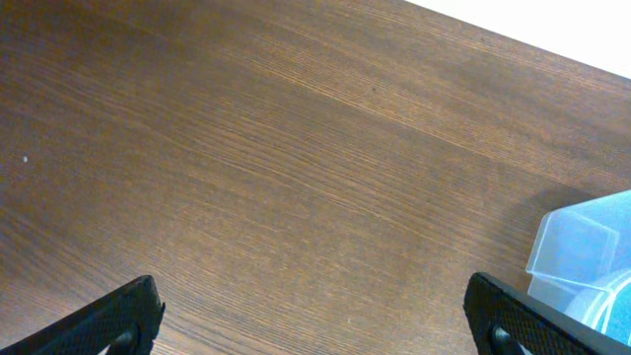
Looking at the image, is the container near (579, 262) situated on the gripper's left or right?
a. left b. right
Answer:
b
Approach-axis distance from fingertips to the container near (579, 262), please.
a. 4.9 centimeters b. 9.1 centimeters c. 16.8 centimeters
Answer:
c
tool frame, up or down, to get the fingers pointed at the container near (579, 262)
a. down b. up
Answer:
a
